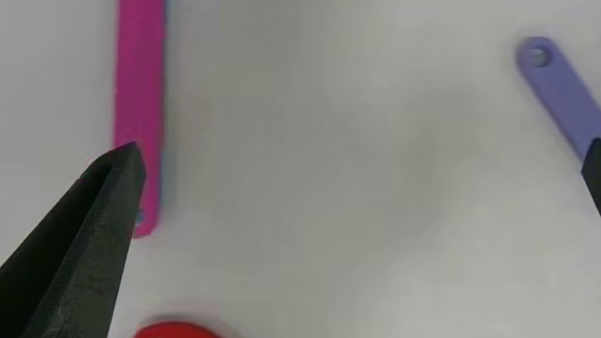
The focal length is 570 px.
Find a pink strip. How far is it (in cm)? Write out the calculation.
Pixel: (139, 81)
Edges: (116, 87), (164, 87)
Apparent size = 164 - 116 = 48 px
True size: about 2.0 cm
Depth = focal length * true size / apparent size = 570 * 2.0 / 48 = 23.8 cm
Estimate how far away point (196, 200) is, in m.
0.250
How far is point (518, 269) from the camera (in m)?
0.244
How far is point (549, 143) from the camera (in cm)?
24.8
